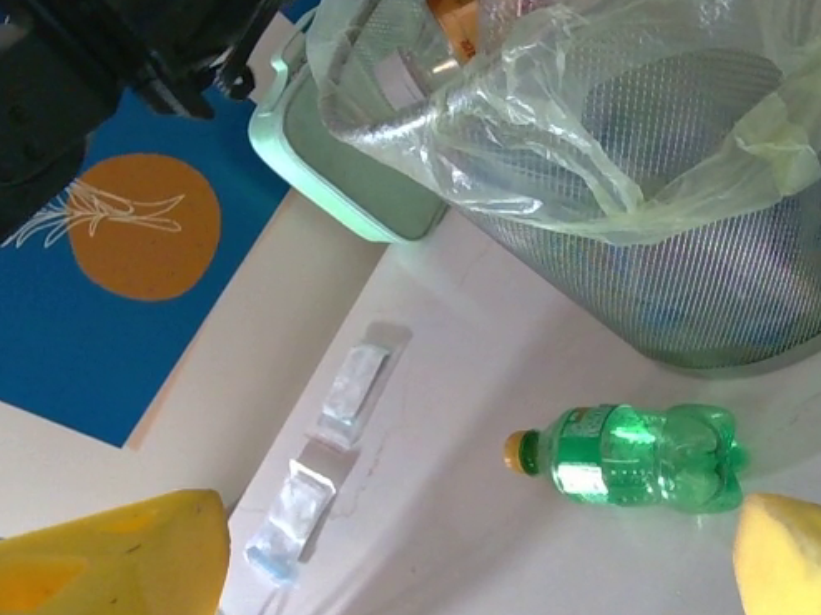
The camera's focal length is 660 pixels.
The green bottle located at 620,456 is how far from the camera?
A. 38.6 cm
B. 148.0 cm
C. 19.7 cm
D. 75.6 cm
A.
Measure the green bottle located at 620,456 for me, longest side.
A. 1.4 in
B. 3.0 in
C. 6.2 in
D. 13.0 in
C.
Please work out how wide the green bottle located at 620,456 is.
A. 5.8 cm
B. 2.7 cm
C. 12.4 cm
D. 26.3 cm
A.
